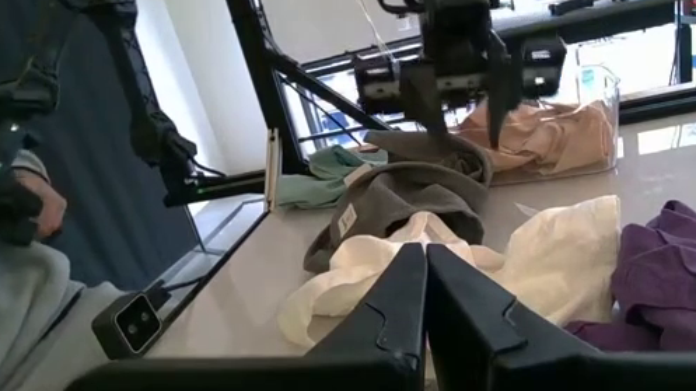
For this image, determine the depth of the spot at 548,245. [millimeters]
Approximately 309 millimeters
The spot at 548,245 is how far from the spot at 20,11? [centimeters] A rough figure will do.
Approximately 238 centimeters
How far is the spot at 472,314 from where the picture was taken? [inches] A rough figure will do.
Approximately 3 inches
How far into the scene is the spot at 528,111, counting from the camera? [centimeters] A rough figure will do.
Approximately 53 centimeters
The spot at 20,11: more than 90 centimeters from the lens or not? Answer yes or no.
Yes
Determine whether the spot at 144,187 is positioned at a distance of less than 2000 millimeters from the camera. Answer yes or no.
No
